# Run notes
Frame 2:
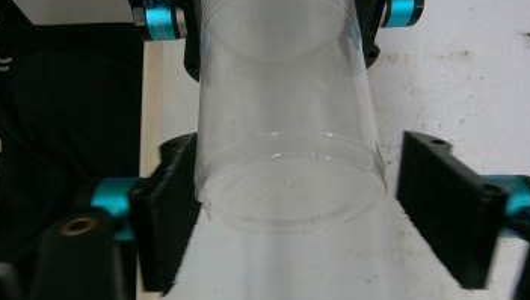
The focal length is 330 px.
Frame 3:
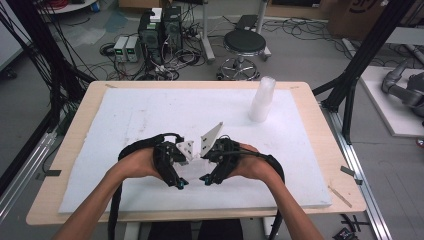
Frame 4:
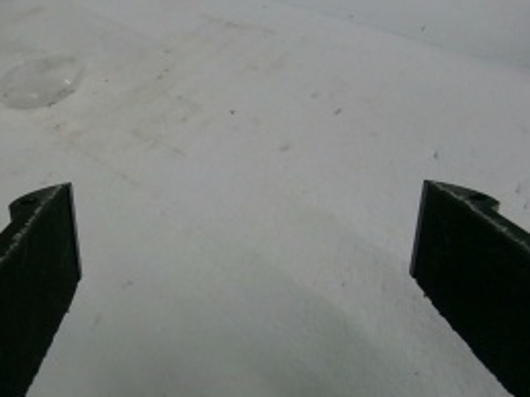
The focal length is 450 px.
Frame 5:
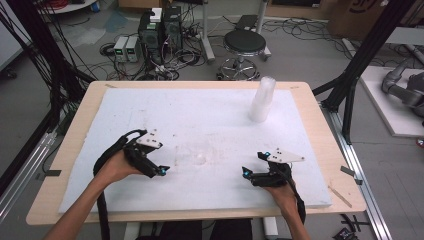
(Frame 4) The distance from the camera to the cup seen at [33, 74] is 21.3 cm.
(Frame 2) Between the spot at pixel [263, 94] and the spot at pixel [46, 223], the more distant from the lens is the spot at pixel [46, 223].
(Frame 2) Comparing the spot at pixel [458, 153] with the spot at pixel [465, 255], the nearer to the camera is the spot at pixel [465, 255].
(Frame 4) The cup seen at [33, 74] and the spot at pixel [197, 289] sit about 15.5 cm from each other.
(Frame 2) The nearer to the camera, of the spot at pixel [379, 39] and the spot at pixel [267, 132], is the spot at pixel [267, 132].
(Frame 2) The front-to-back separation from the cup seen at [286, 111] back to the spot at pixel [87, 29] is 36.3 cm.
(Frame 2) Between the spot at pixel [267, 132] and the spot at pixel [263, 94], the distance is 1.0 cm.
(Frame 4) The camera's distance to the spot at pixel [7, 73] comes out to 21.5 cm.
